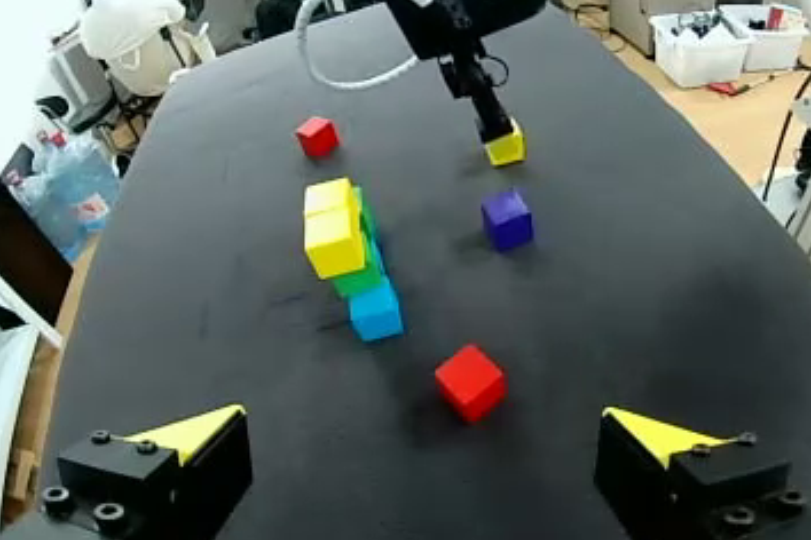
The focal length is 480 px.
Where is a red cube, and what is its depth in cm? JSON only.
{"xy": [473, 383], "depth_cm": 27.2}
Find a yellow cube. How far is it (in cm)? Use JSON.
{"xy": [335, 229], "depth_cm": 29.4}
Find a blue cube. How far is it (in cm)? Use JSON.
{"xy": [376, 319], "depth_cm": 32.5}
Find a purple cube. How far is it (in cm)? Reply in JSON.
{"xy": [507, 218], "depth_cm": 35.5}
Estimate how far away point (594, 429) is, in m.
0.26
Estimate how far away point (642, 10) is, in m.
1.82
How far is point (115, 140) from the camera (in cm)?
223.3
